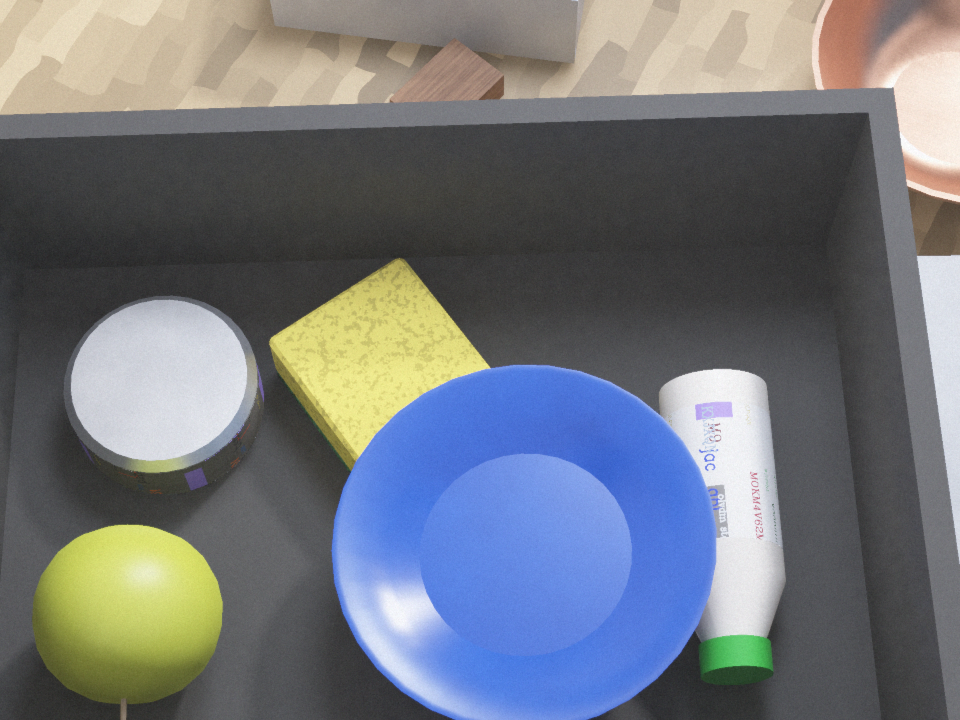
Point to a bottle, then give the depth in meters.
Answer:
(742, 516), 0.804 meters

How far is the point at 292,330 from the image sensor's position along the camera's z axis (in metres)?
0.855

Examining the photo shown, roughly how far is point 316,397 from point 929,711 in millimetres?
290

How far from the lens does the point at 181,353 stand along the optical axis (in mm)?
851

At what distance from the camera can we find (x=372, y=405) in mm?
839

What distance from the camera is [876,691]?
0.820m

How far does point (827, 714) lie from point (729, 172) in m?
0.236

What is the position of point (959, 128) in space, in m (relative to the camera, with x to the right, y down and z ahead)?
(0.231, -0.112, 0.934)

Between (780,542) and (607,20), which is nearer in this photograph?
(780,542)

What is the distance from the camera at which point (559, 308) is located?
0.897 m

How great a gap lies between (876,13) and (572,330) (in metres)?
0.222

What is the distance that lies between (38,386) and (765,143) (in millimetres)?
345

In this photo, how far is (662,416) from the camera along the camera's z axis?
844 mm

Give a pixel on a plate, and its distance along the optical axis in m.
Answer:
(524, 546), 0.804 m

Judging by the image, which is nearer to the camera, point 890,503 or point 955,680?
point 955,680

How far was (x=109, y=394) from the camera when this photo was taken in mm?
843

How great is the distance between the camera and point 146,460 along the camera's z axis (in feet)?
2.724

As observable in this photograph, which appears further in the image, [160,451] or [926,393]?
[160,451]

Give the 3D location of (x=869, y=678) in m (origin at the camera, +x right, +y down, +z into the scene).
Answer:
(0.165, 0.135, 0.823)
